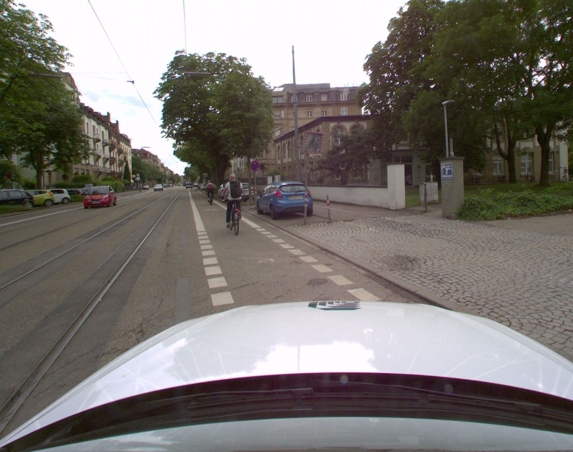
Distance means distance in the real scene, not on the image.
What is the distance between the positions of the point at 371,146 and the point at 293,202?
62.0 ft

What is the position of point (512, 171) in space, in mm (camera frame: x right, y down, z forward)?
(19630, -4509, 24528)

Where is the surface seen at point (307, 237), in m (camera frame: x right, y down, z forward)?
(0.63, 0.28, 8.62)

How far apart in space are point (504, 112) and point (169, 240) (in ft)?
47.9

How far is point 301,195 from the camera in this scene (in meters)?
12.4

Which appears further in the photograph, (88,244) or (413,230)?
(88,244)

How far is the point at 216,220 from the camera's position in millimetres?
12963

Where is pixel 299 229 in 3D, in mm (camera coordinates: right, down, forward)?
(473, 73, 9938)

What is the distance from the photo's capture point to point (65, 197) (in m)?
32.3

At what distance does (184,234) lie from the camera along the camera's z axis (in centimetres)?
967

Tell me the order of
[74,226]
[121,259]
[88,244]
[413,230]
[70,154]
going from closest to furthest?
[121,259]
[413,230]
[88,244]
[74,226]
[70,154]

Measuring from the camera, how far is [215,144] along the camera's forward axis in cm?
3682

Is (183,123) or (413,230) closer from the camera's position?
(413,230)

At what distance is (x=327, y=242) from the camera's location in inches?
305

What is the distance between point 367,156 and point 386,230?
58.5ft

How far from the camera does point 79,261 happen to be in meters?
6.94

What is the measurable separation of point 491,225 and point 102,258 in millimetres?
9370

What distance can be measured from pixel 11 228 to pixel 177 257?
34.9 feet

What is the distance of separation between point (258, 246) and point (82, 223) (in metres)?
9.67

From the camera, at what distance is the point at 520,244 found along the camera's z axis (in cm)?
595

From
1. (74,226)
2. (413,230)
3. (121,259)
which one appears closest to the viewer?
(121,259)

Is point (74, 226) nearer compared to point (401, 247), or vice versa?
point (401, 247)

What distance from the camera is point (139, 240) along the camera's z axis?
902 centimetres
